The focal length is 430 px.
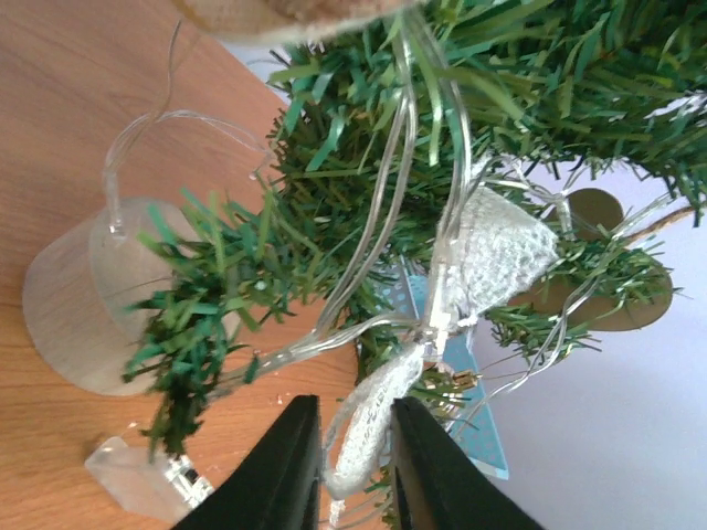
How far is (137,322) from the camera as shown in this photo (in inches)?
7.26

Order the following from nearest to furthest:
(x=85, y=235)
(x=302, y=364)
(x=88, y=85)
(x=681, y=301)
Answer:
(x=85, y=235) < (x=88, y=85) < (x=302, y=364) < (x=681, y=301)

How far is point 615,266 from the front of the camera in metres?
0.176

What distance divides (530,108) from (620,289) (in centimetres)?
9.1

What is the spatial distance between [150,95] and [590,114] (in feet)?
1.102

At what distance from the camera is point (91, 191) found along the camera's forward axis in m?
0.259

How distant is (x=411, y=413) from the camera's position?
8.2cm

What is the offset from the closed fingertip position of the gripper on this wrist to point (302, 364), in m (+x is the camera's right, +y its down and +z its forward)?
(-0.044, 0.052, 0.287)

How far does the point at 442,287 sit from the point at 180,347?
53 millimetres

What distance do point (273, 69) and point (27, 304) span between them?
1.661 ft

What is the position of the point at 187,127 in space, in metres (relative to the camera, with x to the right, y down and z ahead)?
(-0.143, -0.122, 0.378)

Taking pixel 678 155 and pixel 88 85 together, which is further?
pixel 88 85

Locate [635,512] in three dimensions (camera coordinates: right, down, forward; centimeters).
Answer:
(42.4, 36.6, 63.4)

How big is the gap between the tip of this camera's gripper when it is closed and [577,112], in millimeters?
110

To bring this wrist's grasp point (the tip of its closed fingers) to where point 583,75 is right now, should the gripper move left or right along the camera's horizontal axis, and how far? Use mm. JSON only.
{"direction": "right", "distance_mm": 66}

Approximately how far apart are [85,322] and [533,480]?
73.8 centimetres

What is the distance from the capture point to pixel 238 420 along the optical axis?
28.8 cm

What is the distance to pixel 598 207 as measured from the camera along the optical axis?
0.703ft

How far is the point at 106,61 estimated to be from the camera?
1.045ft

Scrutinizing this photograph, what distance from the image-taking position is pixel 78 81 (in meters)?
0.287

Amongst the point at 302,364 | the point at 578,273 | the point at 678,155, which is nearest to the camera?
the point at 678,155

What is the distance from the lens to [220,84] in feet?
1.529

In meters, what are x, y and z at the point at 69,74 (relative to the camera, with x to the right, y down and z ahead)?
(-0.185, -0.126, 0.281)

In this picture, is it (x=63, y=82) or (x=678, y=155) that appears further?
(x=63, y=82)

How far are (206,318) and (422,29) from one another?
0.061 meters

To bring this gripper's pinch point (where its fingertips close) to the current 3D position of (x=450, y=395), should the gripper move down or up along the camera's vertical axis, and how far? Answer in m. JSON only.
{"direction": "down", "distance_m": 0.036}
